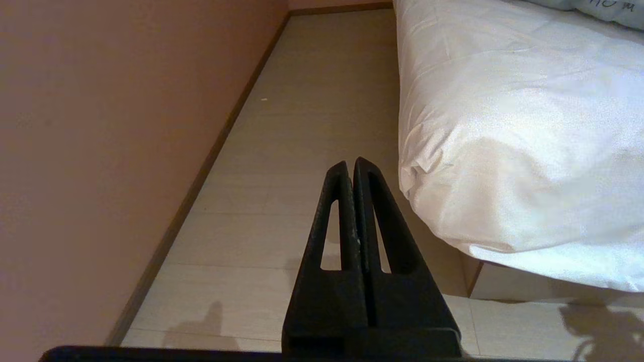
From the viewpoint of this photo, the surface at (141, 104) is 89cm away.
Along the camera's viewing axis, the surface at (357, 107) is 136cm out.
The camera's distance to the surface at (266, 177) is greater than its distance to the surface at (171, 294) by 26cm.
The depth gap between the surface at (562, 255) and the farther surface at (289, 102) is 96cm.
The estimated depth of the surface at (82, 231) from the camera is 72cm.
